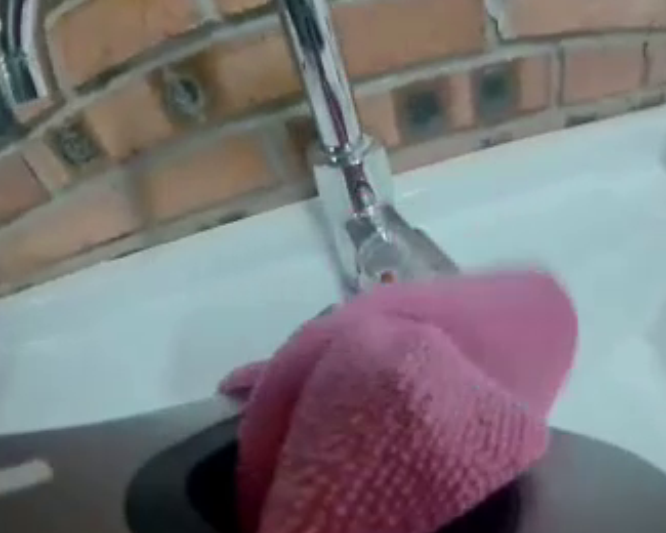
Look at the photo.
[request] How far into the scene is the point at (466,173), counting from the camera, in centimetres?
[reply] Looking through the camera, the point at (466,173) is about 22.9 cm away.
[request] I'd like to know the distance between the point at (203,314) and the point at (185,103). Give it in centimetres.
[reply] The Euclidean distance from the point at (203,314) to the point at (185,103) measures 15.2 cm.
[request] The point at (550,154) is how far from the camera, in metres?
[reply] The camera is separated from the point at (550,154) by 0.220 m.
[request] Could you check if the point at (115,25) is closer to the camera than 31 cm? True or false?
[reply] true
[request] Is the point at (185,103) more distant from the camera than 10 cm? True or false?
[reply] true
